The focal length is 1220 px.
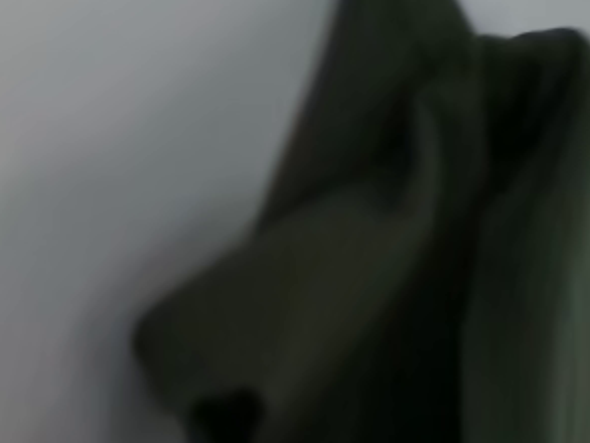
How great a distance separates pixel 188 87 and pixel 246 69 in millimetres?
20

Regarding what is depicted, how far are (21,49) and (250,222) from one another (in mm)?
68

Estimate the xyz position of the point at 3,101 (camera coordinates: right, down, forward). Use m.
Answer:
(-0.048, -0.020, 0.200)

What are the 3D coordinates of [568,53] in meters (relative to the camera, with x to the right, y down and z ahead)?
(0.075, -0.047, 0.348)

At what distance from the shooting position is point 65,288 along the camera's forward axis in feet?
0.687

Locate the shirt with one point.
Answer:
(498, 343)

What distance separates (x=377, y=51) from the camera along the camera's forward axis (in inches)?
11.58

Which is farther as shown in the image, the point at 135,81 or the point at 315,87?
the point at 315,87

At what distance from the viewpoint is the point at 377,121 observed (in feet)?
0.955

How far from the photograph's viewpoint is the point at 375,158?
0.289 meters

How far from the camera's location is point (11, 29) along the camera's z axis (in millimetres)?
202

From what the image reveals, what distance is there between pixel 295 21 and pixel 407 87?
4.5cm

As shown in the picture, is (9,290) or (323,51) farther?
(323,51)

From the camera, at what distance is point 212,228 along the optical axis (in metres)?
0.242

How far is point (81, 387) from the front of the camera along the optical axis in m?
0.211

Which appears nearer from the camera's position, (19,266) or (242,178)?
(19,266)

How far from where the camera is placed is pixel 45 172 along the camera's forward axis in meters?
0.207
